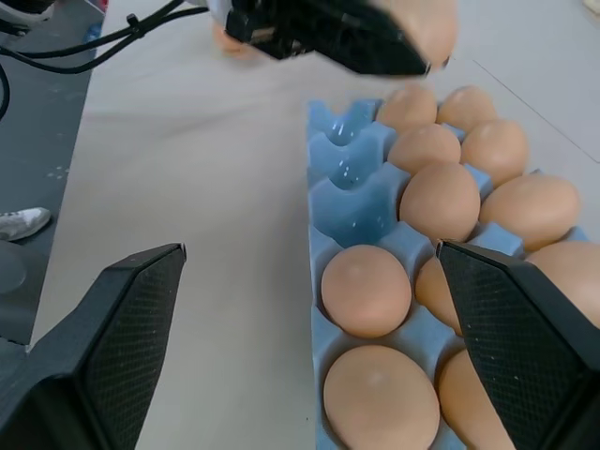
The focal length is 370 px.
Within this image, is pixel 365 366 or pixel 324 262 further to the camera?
pixel 324 262

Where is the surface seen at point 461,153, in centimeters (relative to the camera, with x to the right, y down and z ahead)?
(10.4, -4.4, 22.8)

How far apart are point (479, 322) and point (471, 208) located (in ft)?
0.39

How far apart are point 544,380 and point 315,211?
15.3 centimetres

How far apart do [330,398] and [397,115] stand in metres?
0.19

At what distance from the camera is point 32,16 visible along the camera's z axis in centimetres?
25.0

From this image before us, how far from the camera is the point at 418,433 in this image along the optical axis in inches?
4.82

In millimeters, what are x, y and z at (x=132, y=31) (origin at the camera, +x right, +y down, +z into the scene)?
(-131, -157, 298)

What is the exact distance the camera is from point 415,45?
0.498ft

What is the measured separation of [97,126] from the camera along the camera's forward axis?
311 mm

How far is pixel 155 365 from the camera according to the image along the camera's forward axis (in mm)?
80

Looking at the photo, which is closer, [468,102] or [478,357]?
[478,357]

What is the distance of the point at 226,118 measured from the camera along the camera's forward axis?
314 mm

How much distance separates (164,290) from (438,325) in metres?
0.11

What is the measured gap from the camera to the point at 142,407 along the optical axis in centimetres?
7.3

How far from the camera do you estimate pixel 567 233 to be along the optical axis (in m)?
0.18

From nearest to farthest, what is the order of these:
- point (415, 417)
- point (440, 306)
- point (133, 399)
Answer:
1. point (133, 399)
2. point (415, 417)
3. point (440, 306)

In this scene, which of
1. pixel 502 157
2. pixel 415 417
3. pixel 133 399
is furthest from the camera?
pixel 502 157

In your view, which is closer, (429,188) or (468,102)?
(429,188)

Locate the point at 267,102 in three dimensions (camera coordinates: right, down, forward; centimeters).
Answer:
(-2.4, -10.8, 32.8)

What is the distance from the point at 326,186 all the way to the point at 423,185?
5.2cm

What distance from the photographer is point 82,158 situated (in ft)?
0.93
